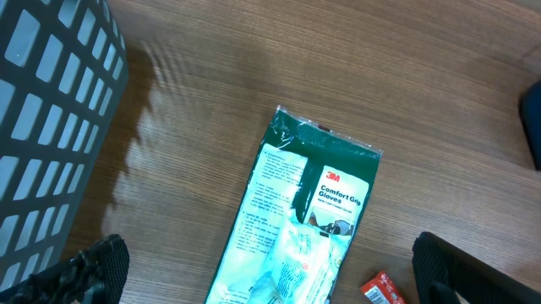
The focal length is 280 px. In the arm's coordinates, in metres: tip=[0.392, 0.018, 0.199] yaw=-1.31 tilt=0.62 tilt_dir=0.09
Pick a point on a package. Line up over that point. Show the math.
Package: at (313, 176)
Spot straight below the gripper: (246, 211)
Error right in the image ≈ 0.071 m
Error up in the image ≈ 0.038 m
Image right, in the arm's axes = (cos(yaw), sin(yaw)) = (cos(-1.31), sin(-1.31)) = (0.258, -0.966)
Image up, in the arm's axes = (-sin(yaw), cos(yaw)) = (0.966, 0.258)
Move = error right * image right + error up * image up = 0.071 * (0.258, -0.966) + 0.038 * (0.966, 0.258) = (0.055, -0.059) m
New position = tip + move = (0.392, 0.018) + (0.055, -0.059) = (0.447, -0.041) m
Length of the move = sqrt(0.055^2 + (-0.059)^2) = 0.081 m
Lined up already (within 0.02 m)? 0.081 >= 0.02, so no
